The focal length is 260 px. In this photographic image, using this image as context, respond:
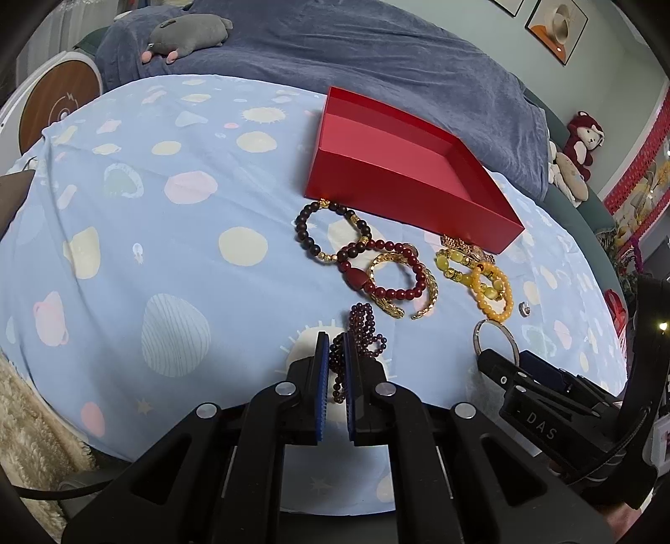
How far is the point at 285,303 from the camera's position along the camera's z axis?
153 mm

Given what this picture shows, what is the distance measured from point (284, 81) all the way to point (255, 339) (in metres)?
0.911

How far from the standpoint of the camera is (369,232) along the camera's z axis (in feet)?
0.654

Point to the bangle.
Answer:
(508, 334)

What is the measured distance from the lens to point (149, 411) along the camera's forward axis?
90 mm

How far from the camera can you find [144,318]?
11.5 cm

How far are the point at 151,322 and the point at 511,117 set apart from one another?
5.543 feet

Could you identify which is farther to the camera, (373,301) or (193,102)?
(193,102)

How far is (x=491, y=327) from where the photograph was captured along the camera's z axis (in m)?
0.197

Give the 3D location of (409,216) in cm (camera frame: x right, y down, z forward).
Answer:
(6.9, -5.2, 23.1)

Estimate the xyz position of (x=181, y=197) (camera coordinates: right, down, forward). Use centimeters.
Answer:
(-12.4, -6.0, 17.4)

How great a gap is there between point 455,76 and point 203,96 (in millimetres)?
1312

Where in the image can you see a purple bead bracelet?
[364, 322]

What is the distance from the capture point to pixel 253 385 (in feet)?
0.389

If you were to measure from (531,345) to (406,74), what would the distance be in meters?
1.268

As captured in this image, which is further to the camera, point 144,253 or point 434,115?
point 434,115

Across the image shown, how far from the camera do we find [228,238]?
0.166 metres

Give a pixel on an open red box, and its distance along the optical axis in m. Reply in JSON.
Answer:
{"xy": [377, 184], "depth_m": 0.203}

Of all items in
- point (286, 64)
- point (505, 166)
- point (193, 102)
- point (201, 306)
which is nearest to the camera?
point (201, 306)

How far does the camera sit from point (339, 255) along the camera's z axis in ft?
0.589
